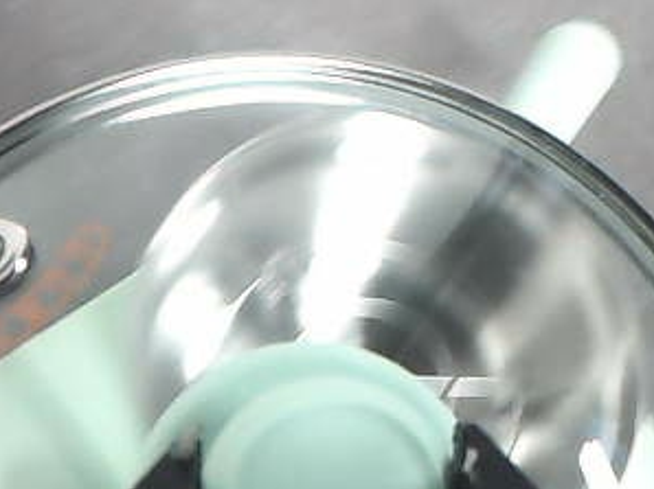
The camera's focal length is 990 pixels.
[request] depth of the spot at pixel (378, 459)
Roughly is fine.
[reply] That's 11 cm.
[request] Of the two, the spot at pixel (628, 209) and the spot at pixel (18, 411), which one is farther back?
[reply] The spot at pixel (18, 411), I'd say.
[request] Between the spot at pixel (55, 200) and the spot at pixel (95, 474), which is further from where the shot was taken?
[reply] The spot at pixel (95, 474), it's more distant.
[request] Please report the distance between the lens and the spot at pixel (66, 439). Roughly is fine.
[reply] Estimated at 32 cm.
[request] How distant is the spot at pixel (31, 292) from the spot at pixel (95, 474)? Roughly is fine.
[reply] Close to 16 cm.
